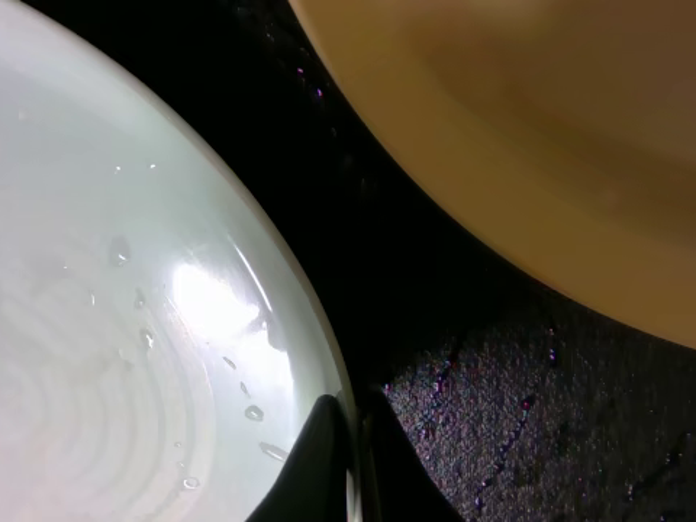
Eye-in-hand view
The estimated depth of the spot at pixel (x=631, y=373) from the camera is 10.1 cm.
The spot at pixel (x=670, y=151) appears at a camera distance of 7.8 cm.
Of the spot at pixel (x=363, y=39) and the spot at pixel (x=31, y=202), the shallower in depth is the spot at pixel (x=363, y=39).
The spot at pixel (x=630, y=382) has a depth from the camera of 10.1 cm.
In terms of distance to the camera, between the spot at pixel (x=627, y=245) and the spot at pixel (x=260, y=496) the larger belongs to the spot at pixel (x=260, y=496).
